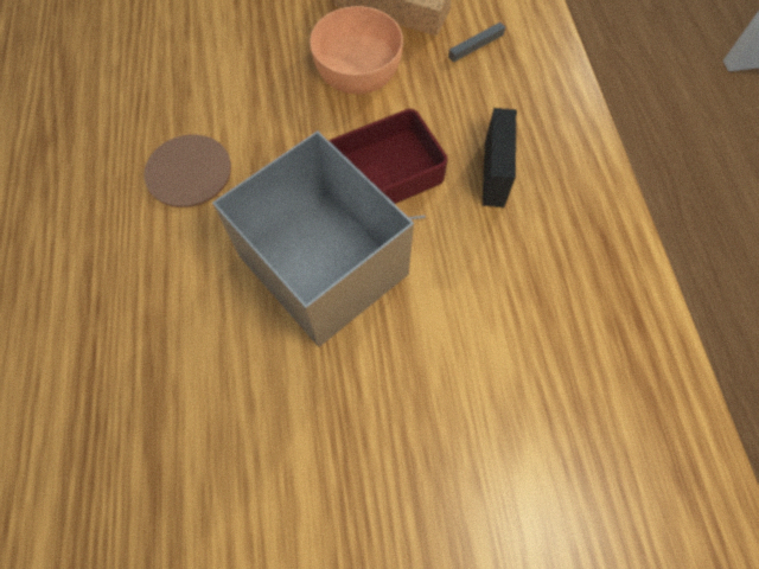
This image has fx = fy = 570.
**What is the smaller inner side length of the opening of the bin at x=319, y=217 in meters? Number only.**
0.11

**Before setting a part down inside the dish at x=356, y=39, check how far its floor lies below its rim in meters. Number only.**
0.03

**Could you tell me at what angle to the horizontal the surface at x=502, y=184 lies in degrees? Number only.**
90

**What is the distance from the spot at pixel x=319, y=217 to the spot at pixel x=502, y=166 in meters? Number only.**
0.18

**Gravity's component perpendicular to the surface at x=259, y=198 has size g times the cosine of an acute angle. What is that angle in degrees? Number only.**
90

